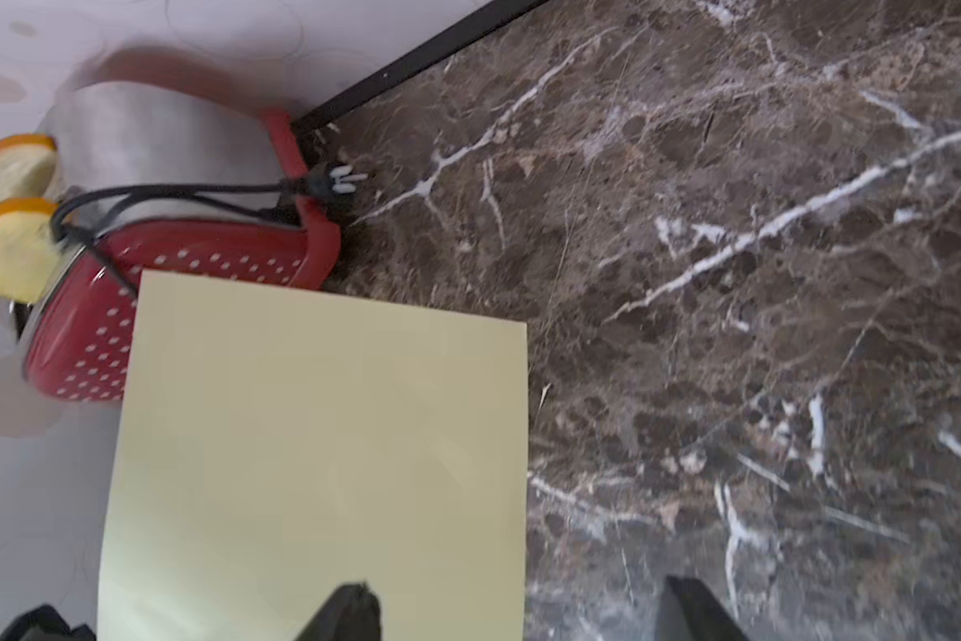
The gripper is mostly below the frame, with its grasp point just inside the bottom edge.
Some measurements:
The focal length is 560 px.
Operator: Question for the scene: gripper goes 6.9 cm ahead in its facing direction — is the paper located at <319, 459> still beyond it? (Y/N)
Robot: Y
Operator: To grab the paper located at <319, 459>, do I steer left or right?
Robot: left
